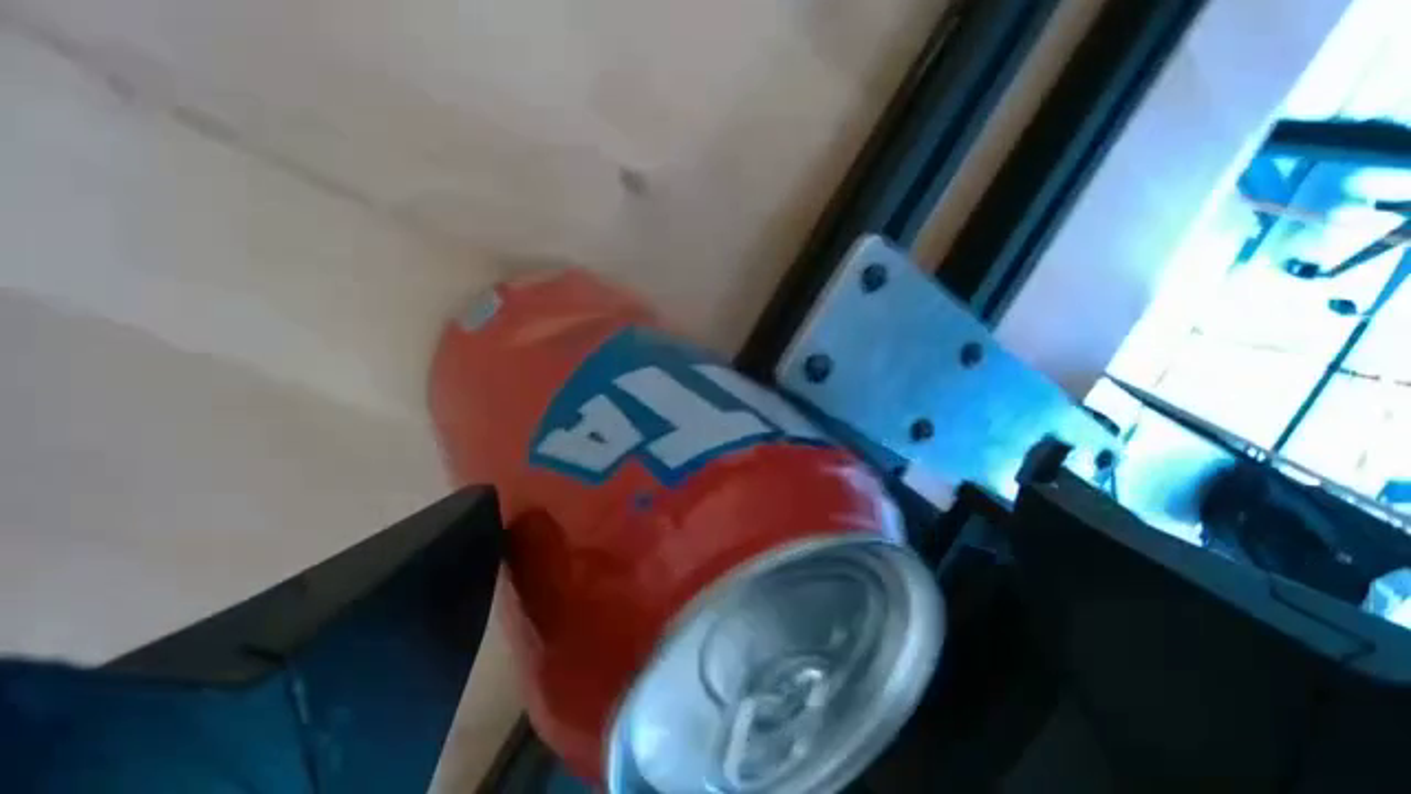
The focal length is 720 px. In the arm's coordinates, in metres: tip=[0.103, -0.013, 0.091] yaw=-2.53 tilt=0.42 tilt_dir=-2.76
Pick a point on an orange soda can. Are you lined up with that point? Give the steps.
Orange soda can: pixel (660, 530)
Where the gripper would land: (585, 300)
Error right in the image ≈ -0.021 m, ignoring height (the point only appears right of the landing spot because of the viewpoint)
Error up in the image ≈ 0.007 m, ignoring height (the point only appears below the landing spot because of the viewpoint)
Image right, in the arm's axes = (cos(yaw), sin(yaw)) = (cos(-2.53), sin(-2.53)) = (-0.819, -0.574)
Image up, in the arm's axes = (-sin(yaw), cos(yaw)) = (0.574, -0.819)
Move = error right · image right + error up · image up = -0.021 · (-0.819, -0.574) + 0.007 · (0.574, -0.819) = (0.021, 0.006) m
New position = tip + move = (0.103, -0.013) + (0.021, 0.006) = (0.124, -0.007) m
Distance to move = √(0.021² + 0.006²) = 0.022 m
Lined up (within 0.02 m)? 0.022 ≥ 0.02, so no
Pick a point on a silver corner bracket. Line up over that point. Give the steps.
Silver corner bracket: pixel (927, 378)
Where the gripper would land: (585, 300)
Error right in the image ≈ 0.107 m
Error up in the image ≈ -0.035 m
Image right, in the arm's axes = (cos(yaw), sin(yaw)) = (cos(-2.53), sin(-2.53)) = (-0.819, -0.574)
Image up, in the arm's axes = (-sin(yaw), cos(yaw)) = (0.574, -0.819)
Move = error right · image right + error up · image up = 0.107 · (-0.819, -0.574) + (-0.035) · (0.574, -0.819) = (-0.108, -0.033) m
New position = tip + move = (0.103, -0.013) + (-0.108, -0.033) = (-0.005, -0.046) m
Distance to move = √((-0.108)² + (-0.033)²) = 0.113 m
Lined up before moving (within 0.02 m)? 0.113 ≥ 0.02, so no
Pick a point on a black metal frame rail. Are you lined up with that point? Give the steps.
Black metal frame rail: pixel (1037, 153)
Where the gripper would land: (585, 300)
Error right in the image ≈ 0.157 m
Error up in the image ≈ 0.032 m
Image right, in the arm's axes = (cos(yaw), sin(yaw)) = (cos(-2.53), sin(-2.53)) = (-0.819, -0.574)
Image up, in the arm's axes = (-sin(yaw), cos(yaw)) = (0.574, -0.819)
Move = error right · image right + error up · image up = 0.157 · (-0.819, -0.574) + 0.032 · (0.574, -0.819) = (-0.110, -0.116) m
New position = tip + move = (0.103, -0.013) + (-0.110, -0.116) = (-0.007, -0.129) m
Distance to move = √((-0.110)² + (-0.116)²) = 0.160 m
Lined up (within 0.02 m)? 0.160 ≥ 0.02, so no
